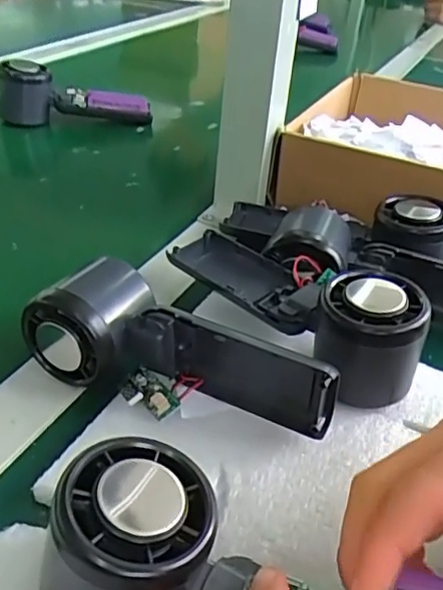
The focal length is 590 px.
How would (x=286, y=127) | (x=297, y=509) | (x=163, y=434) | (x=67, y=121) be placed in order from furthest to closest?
(x=67, y=121)
(x=286, y=127)
(x=163, y=434)
(x=297, y=509)

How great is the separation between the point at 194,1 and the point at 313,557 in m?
1.27

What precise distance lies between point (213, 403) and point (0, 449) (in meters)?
0.11

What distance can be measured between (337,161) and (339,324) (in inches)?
7.95

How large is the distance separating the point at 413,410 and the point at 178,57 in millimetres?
1176

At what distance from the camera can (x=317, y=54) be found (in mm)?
1011

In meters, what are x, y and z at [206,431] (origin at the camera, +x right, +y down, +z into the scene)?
(-0.007, 0.068, 0.296)

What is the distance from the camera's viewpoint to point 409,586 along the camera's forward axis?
0.19 metres

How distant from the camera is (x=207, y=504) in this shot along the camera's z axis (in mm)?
209

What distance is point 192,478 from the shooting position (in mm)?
213

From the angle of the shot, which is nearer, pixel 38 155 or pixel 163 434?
pixel 163 434

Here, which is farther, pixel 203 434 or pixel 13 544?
pixel 203 434

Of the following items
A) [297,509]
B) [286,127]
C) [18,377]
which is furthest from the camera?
[286,127]

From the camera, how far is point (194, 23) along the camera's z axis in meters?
1.20

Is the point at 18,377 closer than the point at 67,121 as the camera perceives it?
Yes

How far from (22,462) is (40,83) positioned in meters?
0.46

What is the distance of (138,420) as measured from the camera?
293mm

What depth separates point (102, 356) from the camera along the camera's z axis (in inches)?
11.93

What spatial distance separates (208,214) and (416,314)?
233mm

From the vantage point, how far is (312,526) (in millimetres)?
258

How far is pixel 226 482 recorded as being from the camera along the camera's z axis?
27.6 cm

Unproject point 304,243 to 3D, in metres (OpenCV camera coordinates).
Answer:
(0.051, -0.032, 0.368)

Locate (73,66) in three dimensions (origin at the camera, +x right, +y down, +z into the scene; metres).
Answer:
(-0.367, -0.567, 1.470)
